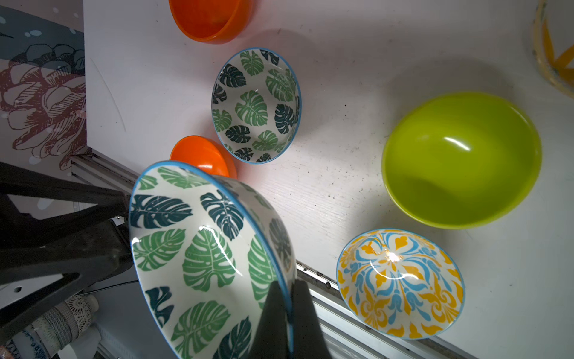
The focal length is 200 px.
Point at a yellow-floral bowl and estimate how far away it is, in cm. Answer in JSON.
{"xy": [399, 278], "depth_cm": 26.0}
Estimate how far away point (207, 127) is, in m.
0.328
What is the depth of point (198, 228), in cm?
14.9
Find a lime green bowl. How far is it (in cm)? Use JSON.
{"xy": [463, 153], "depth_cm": 20.4}
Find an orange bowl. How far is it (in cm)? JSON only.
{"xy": [210, 21], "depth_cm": 26.1}
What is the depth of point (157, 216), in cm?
13.1
